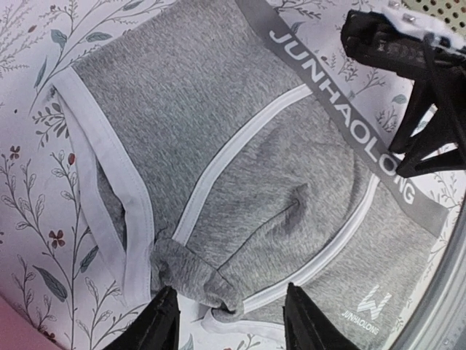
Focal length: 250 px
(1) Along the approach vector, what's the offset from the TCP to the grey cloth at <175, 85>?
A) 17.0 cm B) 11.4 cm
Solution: B
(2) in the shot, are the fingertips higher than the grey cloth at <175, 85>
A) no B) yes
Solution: A
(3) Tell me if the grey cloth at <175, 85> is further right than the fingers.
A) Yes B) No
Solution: B
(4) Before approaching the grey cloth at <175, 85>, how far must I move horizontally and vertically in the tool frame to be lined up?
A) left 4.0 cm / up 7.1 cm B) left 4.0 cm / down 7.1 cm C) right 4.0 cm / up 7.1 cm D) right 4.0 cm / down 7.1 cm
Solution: A
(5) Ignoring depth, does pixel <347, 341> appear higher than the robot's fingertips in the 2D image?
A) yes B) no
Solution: B
